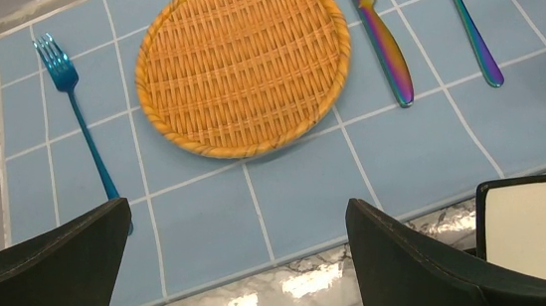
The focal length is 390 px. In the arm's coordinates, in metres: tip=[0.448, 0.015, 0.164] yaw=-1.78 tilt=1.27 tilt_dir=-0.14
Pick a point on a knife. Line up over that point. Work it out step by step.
Knife: pixel (386, 47)
Where the gripper would land: (286, 259)
Offset right in the image ≈ 0.087 m
Offset up in the image ≈ 0.162 m
Image right, in the arm's axes = (cos(yaw), sin(yaw)) = (cos(-1.78), sin(-1.78)) = (-0.208, -0.978)
Image up, in the arm's axes = (-sin(yaw), cos(yaw)) = (0.978, -0.208)
Move = offset right × image right + offset up × image up = 0.087 × (-0.208, -0.978) + 0.162 × (0.978, -0.208) = (0.140, -0.119) m
Target = tip + move = (0.448, 0.015) + (0.140, -0.119) = (0.588, -0.104) m
Distance to move = √(0.140² + (-0.119)²) = 0.184 m
Lined up before moving (within 0.02 m)? 0.184 ≥ 0.02, so no
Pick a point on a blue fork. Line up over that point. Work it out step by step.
Blue fork: pixel (57, 62)
Where the gripper would land: (286, 259)
Offset right in the image ≈ -0.205 m
Offset up in the image ≈ 0.181 m
Image right, in the arm's axes = (cos(yaw), sin(yaw)) = (cos(-1.78), sin(-1.78)) = (-0.208, -0.978)
Image up, in the arm's axes = (-sin(yaw), cos(yaw)) = (0.978, -0.208)
Move = offset right × image right + offset up × image up = -0.205 × (-0.208, -0.978) + 0.181 × (0.978, -0.208) = (0.220, 0.163) m
Target = tip + move = (0.448, 0.015) + (0.220, 0.163) = (0.668, 0.178) m
Distance to move = √(0.220² + 0.163²) = 0.274 m
Lined up before moving (within 0.02 m)? 0.274 ≥ 0.02, so no
